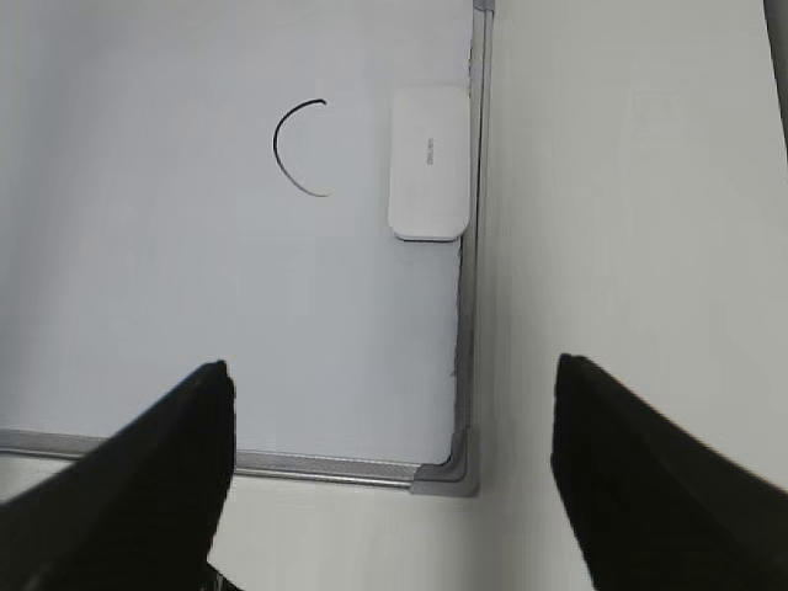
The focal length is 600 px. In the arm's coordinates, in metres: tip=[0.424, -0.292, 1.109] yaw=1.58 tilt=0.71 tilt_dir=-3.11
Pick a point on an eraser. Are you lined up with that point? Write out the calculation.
Eraser: pixel (429, 163)
Spot straight below the gripper: (392, 434)
Error right in the picture ≈ 0.031 m
Error up in the picture ≈ 0.211 m
Picture right, in the arm's axes = (cos(yaw), sin(yaw)) = (cos(1.58), sin(1.58)) = (-0.009, 1.000)
Picture up, in the arm's axes = (-sin(yaw), cos(yaw)) = (-1.000, -0.009)
Move = error right × picture right + error up × picture up = 0.031 × (-0.009, 1.000) + 0.211 × (-1.000, -0.009) = (-0.211, 0.029) m
Goal = tip + move = (0.424, -0.292) + (-0.211, 0.029) = (0.213, -0.263) m
Length of the move = √((-0.211)² + 0.029²) = 0.213 m
Lined up (within 0.02 m)? 0.213 ≥ 0.02, so no
